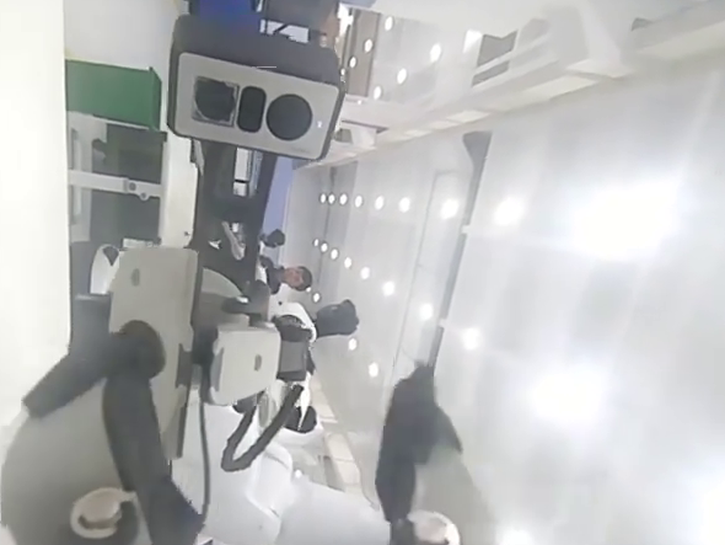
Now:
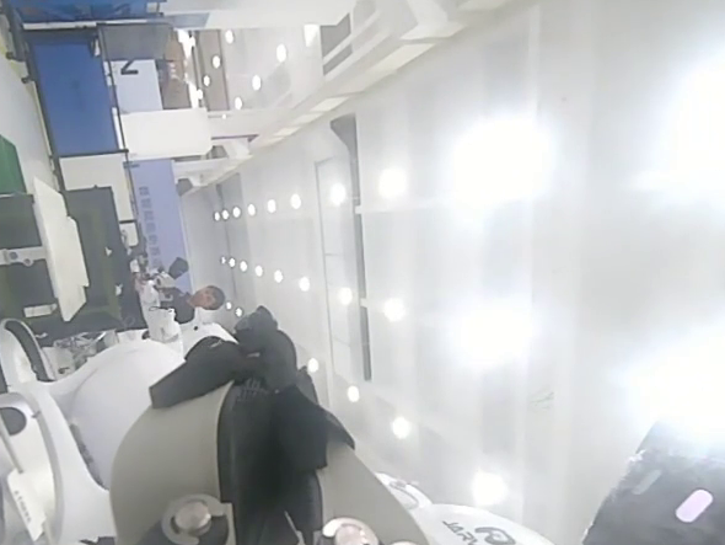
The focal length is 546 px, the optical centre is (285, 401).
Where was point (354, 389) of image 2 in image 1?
hidden
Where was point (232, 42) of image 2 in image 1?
[390, 30]
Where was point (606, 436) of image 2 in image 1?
[656, 530]
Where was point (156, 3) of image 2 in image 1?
out of view
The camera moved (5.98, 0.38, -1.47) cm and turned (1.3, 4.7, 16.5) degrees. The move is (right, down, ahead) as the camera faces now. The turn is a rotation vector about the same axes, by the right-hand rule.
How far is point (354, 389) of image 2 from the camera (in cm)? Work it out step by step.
Same point in image 1: hidden, so can't triangulate
Depth ≈ 704.0 cm
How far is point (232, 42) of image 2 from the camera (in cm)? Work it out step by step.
Same point in image 1: (390, 30)
Lens distortion: small
With the camera's turn undone = (390, 30) rotated by (-1.3, -4.7, -16.5) degrees = (238, 41)
Shift in x = 238 - 232 = 6 px, too small to triangulate
Depth ≈ 643.6 cm
